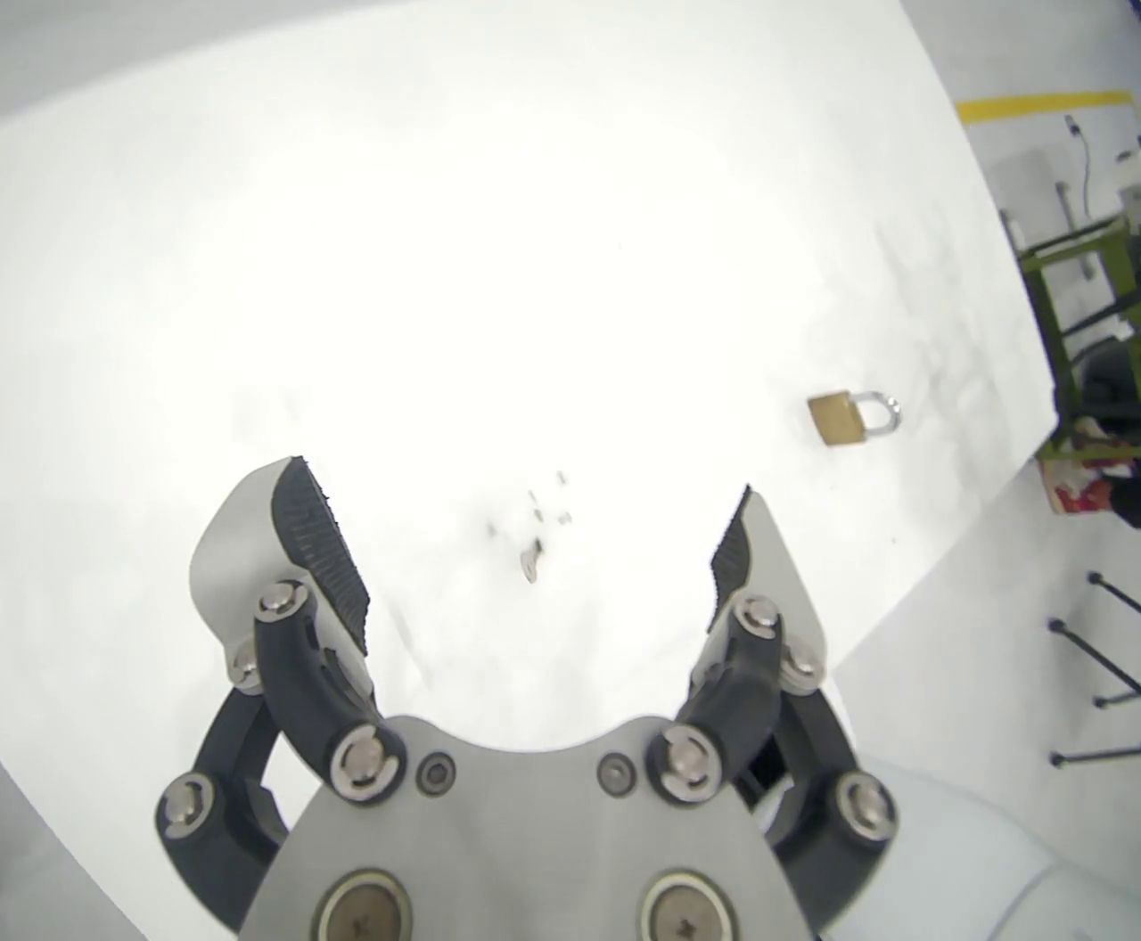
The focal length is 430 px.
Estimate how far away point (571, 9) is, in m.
0.289
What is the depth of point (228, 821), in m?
0.062
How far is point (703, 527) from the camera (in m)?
0.313
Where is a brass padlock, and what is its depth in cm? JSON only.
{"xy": [838, 416], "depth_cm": 33.3}
